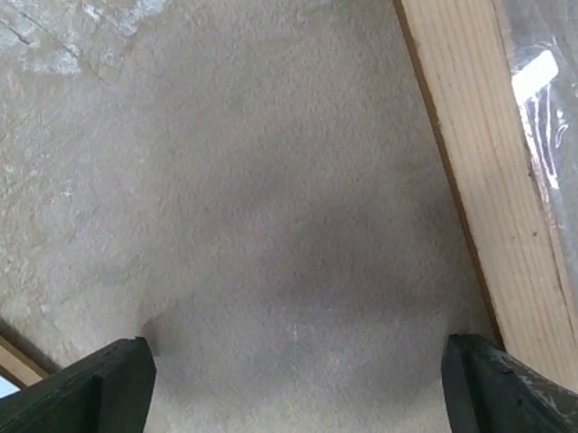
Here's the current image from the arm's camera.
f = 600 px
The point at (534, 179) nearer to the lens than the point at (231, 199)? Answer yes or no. Yes.
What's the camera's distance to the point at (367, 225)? 13.8cm.
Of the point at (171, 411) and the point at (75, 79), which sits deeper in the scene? The point at (171, 411).
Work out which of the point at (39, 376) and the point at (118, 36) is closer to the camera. The point at (118, 36).
